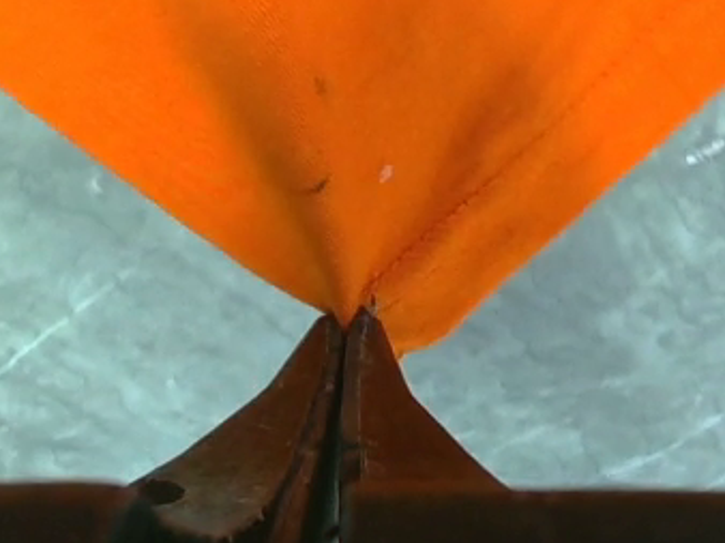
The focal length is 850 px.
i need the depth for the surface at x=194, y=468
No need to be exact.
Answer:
About 8 cm from the camera.
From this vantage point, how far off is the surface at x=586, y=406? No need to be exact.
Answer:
It's 24 cm away.
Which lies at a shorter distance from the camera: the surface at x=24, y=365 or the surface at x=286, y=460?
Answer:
Should be the surface at x=286, y=460.
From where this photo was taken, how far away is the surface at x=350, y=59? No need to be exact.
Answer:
Depth: 14 cm.
